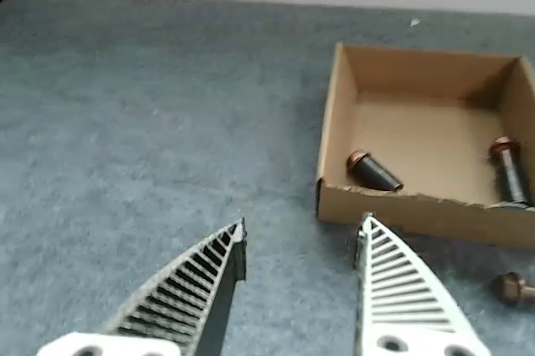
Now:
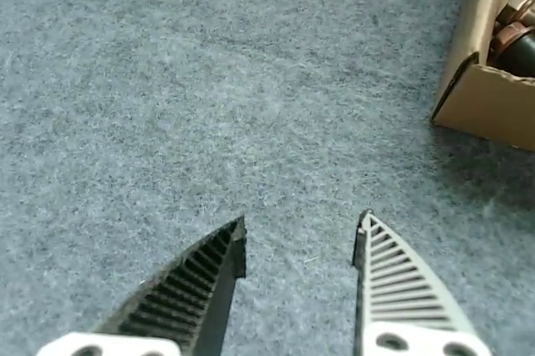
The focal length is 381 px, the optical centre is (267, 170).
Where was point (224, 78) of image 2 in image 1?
[173, 206]
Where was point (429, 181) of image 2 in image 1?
[320, 258]
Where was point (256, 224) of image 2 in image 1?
hidden
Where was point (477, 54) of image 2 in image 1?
[322, 178]
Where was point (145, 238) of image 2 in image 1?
hidden
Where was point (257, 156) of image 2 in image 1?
hidden
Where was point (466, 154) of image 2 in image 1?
[340, 237]
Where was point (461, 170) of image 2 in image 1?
[338, 248]
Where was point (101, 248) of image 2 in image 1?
hidden
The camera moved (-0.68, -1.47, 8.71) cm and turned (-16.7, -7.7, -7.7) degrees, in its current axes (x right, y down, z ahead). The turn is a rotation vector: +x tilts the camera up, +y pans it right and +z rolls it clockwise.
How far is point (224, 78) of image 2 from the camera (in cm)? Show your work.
Match in image 1: (173, 206)
Lens distortion: small
Without the rotation = (173, 206) rotated by (16.7, 7.7, 7.7) degrees = (228, 85)
Parallax in y = 85 - 78 = 7 px, too small to triangulate
Estimated depth ≈ 21.0 cm
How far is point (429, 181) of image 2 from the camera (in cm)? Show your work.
Match in image 1: (320, 258)
Lens distortion: small
Without the rotation = (320, 258) rotated by (16.7, 7.7, 7.7) degrees = (367, 156)
Parallax in x = 367 - 429 = -62 px
Pixels from centre = 367 - 267 = 100 px
Depth = (focal length * move right - pixels from centre * move ahead) / parallax = (381 * (-0.68) - 100 * 8.71) / (-62) = (-259.08 - 871) / (-62) = -1130.08 / (-62) = 18.2 cm
